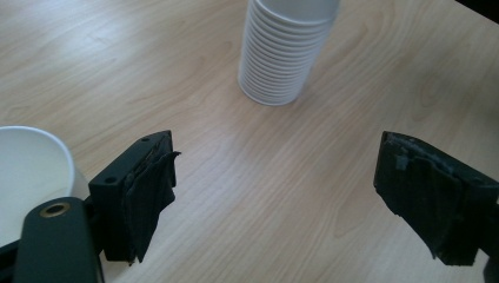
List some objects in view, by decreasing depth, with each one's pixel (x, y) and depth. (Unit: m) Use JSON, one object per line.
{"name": "stack of white cups", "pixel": [283, 39], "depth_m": 0.198}
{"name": "white cup", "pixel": [37, 168], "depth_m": 0.167}

